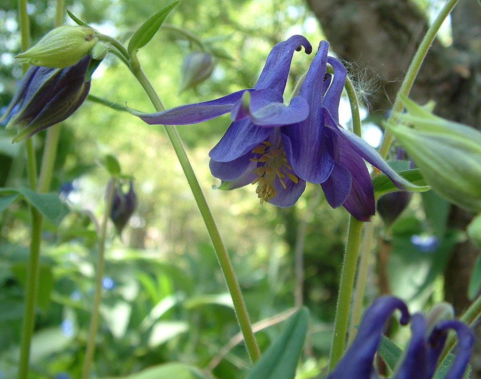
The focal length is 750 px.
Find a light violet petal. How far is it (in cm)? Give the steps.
Pixel: (192, 111)
Edge pixels: (134, 115), (252, 90)
Size in pixels = sqrt((252 - 134)^2 + (115 - 90)^2) = 121 px
True size: about 2.3 cm
Distance from the camera = focal length * true size / size in pixels = 750 * 2.3 / 121 = 14.3 cm
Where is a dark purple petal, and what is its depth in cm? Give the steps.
Pixel: (311, 128)
Edge pixels: (306, 180), (321, 41)
Size in pixels = sqrt((321 - 306)^2 + (180 - 41)^2) = 140 px
True size: about 2.6 cm
Distance from the camera = focal length * true size / size in pixels = 750 * 2.6 / 140 = 13.9 cm
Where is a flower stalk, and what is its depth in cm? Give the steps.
Pixel: (204, 215)
Edge pixels: (132, 54), (259, 354)
Size in pixels = sqrt((259 - 132)^2 + (354 - 54)^2) = 326 px
True size: about 6.5 cm
Distance from the camera = focal length * true size / size in pixels = 750 * 6.5 / 326 = 15.0 cm
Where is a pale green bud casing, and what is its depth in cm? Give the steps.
Pixel: (60, 47)
Edge pixels: (20, 60), (94, 36)
Size in pixels = sqrt((94 - 20)^2 + (60 - 36)^2) = 78 px
True size: about 1.6 cm
Distance from the camera = focal length * true size / size in pixels = 750 * 1.6 / 78 = 15.4 cm
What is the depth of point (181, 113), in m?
0.141
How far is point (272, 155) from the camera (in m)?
0.155
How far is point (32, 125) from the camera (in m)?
0.170
